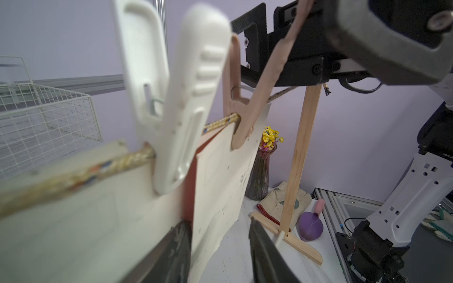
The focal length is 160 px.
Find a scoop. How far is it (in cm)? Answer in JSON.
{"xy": [310, 228], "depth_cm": 51.9}
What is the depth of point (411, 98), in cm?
52.4
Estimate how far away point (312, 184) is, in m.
0.722
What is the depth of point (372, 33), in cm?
6.7
